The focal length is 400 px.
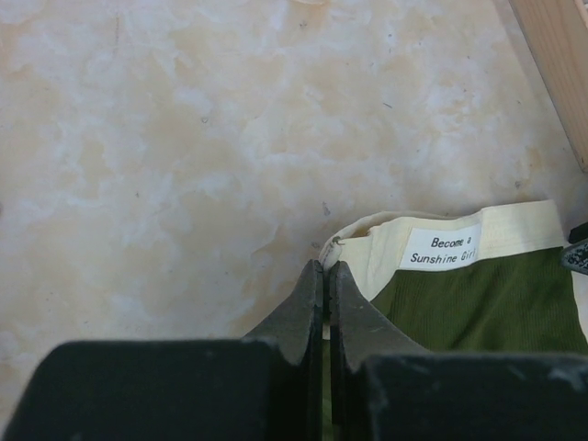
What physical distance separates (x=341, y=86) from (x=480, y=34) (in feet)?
0.43

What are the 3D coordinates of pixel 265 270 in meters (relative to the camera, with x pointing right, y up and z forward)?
(-0.017, -0.032, 0.257)

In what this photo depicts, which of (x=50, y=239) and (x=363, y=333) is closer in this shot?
(x=363, y=333)

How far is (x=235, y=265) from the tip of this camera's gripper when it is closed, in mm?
117

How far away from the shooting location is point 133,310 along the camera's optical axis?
0.797ft

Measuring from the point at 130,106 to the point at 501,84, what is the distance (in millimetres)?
273

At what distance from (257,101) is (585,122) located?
24.7 centimetres

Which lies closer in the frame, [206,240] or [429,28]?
[206,240]

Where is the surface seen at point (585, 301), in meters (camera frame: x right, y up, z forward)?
(0.226, -0.063, 0.286)

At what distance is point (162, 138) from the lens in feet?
0.85

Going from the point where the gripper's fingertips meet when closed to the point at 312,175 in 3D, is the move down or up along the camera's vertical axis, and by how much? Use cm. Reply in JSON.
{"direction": "up", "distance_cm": 5.0}

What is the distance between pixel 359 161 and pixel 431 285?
3.87 inches

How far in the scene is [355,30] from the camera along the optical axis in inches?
11.40

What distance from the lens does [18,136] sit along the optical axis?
248 mm

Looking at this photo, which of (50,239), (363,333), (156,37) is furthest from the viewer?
(156,37)

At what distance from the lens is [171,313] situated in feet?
0.81

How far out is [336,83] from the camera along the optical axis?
0.925 ft

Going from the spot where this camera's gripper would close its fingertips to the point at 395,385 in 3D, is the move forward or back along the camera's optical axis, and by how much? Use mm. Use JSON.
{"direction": "back", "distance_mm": 118}

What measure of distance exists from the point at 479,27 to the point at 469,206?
149 millimetres

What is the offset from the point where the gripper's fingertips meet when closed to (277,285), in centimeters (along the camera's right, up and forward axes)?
(-2.3, -2.2, 10.8)

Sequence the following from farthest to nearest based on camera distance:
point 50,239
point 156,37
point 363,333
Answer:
point 156,37 > point 50,239 > point 363,333

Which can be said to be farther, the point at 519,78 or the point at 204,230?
the point at 519,78

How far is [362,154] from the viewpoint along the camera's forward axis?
0.28m

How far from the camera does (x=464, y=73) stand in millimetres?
298

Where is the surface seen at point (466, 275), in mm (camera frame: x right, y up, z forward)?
(120, -38, 267)

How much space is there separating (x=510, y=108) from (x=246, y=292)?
0.25m

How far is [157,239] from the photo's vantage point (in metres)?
0.25
